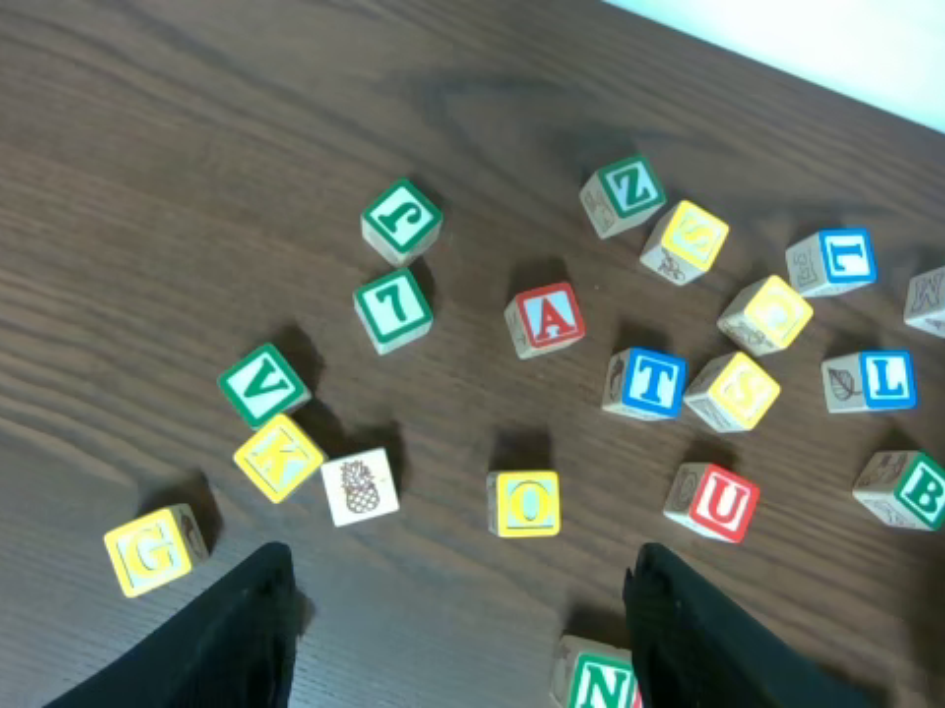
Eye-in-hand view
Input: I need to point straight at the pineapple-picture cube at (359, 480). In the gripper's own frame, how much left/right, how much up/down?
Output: left 0.045 metres, down 0.109 metres
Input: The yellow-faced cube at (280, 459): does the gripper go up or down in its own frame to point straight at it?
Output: down
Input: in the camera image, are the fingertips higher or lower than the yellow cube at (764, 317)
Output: lower
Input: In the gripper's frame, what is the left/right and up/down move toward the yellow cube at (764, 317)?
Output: right 0.161 metres, down 0.057 metres
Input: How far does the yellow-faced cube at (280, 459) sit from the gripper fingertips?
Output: around 0.212 metres
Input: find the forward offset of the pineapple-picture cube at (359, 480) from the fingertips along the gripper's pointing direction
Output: around 0.168 metres
